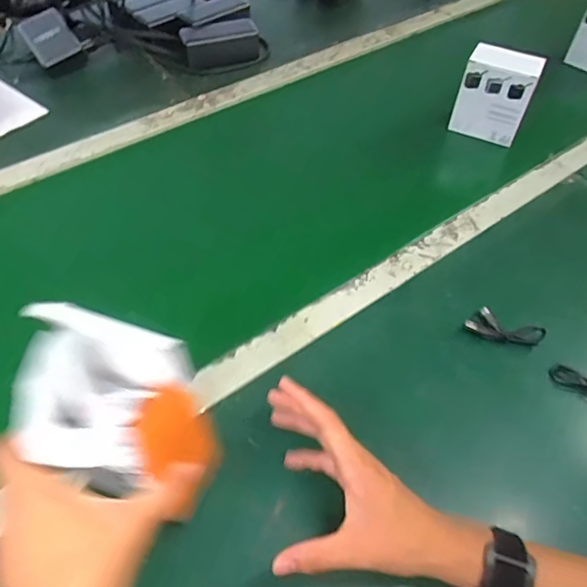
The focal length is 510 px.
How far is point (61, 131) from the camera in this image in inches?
31.16

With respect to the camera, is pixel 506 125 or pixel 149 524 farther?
pixel 506 125

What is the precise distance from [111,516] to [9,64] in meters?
0.83

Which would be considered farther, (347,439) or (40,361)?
(347,439)

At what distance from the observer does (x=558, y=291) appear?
0.61 meters

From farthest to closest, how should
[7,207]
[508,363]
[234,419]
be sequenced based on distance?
[7,207] → [508,363] → [234,419]

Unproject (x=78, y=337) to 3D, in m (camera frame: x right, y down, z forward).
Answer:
(-0.140, 0.029, 0.332)

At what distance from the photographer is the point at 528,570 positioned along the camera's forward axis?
365mm

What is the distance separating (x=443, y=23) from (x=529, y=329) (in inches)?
26.11

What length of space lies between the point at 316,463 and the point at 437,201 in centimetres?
54.7

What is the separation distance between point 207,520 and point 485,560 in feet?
0.72

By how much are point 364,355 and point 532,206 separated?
316 millimetres

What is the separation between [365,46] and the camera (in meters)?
0.90

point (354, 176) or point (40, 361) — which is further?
point (354, 176)

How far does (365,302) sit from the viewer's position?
0.58m

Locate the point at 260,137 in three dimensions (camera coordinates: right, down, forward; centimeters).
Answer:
(-5.1, -24.0, 78.5)

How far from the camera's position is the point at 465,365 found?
54.6 centimetres

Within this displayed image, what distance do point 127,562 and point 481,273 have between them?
482mm

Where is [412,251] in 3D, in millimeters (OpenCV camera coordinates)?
(144, -51, 619)

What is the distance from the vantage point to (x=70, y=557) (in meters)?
0.30

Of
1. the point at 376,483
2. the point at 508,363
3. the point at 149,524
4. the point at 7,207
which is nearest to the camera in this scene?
the point at 149,524

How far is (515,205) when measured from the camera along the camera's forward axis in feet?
2.18

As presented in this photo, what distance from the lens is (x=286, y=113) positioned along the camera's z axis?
75.9cm
